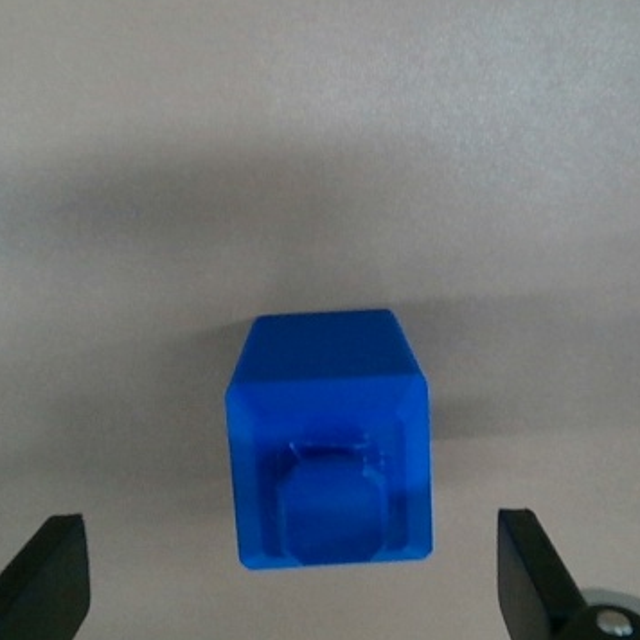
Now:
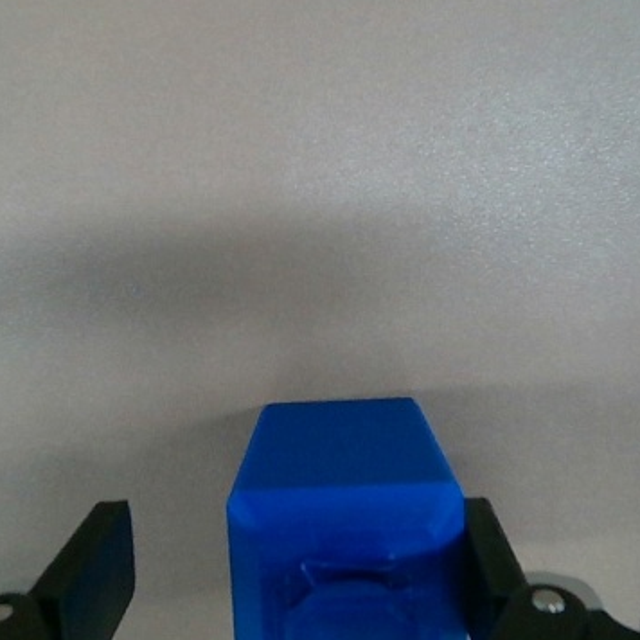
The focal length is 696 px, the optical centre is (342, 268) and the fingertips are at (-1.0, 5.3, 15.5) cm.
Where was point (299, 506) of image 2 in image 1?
[285, 394]
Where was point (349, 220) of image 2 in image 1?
[330, 147]
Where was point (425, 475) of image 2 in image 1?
[396, 370]
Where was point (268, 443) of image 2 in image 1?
[259, 349]
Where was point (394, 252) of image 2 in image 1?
[372, 176]
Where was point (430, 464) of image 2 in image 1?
[401, 361]
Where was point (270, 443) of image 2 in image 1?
[261, 349]
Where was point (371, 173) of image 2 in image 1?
[350, 103]
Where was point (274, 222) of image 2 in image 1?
[261, 149]
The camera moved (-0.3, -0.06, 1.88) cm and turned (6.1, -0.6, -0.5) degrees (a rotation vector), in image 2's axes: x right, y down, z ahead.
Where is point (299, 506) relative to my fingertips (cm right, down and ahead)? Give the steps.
Same point in image 1: (285, 394)
Lens distortion: small
Without the rotation = (285, 394) rotated by (-6.1, 0.6, 0.5) degrees = (290, 472)
Shift in y = 472 - 506 = -34 px
Pixels from centre = 472 - 268 = 204 px
Depth = (focal length * move down - pixels from centre * move ahead) / shift = (696 * (-0.06) - 204 * 1.88) / (-34) = (-41.76 - 383.52) / (-34) = -425.28 / (-34) = 12.5 cm
Right of the camera = (x - centre x) * depth / focal length = (299 - 342) * 12.5 / 696 = -0.8 cm
Down from the camera = (y - centre y) * depth / focal length = (506 - 268) * 12.5 / 696 = 4.3 cm
Offset = (right, down, depth) - fingertips = (-0.8, 4.3, 12.5) - (-1.0, 5.3, 15.5) = (0.2, -1.0, -3.0) cm
Between the fingers? maybe
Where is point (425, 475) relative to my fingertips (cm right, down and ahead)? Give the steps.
Same point in image 1: (396, 370)
Lens distortion: small
Without the rotation = (396, 370) rotated by (-6.1, 0.6, 0.5) degrees = (403, 448)
Shift in y = 448 - 475 = -27 px
Pixels from centre = 448 - 268 = 180 px
Depth = (focal length * move down - pixels from centre * move ahead) / shift = (696 * (-0.06) - 180 * 1.88) / (-27) = (-41.76 - 338.4) / (-27) = -380.16 / (-27) = 14.1 cm
Right of the camera = (x - centre x) * depth / focal length = (425 - 342) * 14.1 / 696 = 1.7 cm
Down from the camera = (y - centre y) * depth / focal length = (475 - 268) * 14.1 / 696 = 4.2 cm
Offset = (right, down, depth) - fingertips = (1.7, 4.2, 14.1) - (-1.0, 5.3, 15.5) = (2.7, -1.1, -1.4) cm
Between the fingers? maybe
